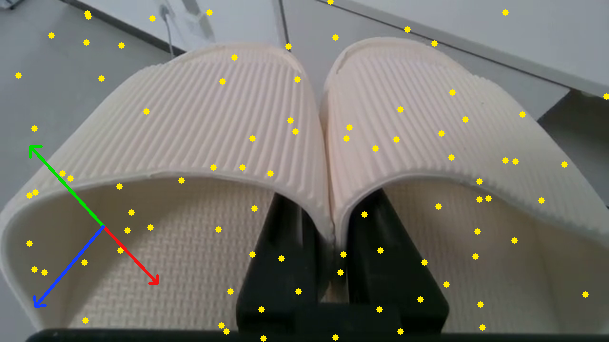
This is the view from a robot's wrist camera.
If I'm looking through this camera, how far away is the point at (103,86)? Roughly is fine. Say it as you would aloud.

One hundred twenty-five centimetres.

